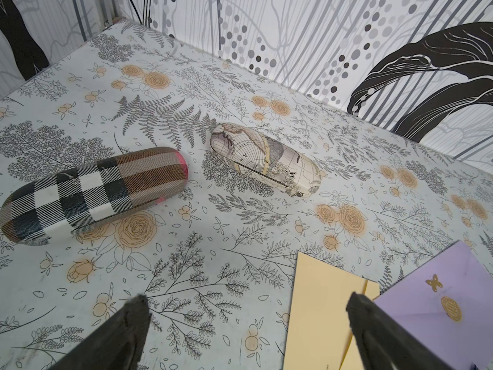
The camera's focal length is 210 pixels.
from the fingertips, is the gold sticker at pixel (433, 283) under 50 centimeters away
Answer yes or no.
Yes
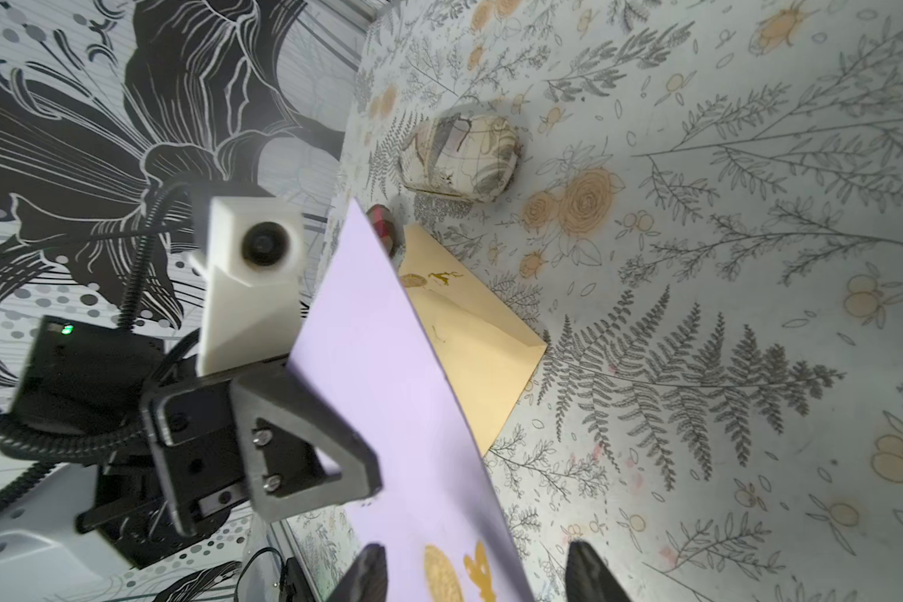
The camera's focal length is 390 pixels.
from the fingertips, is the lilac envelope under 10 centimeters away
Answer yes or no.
Yes
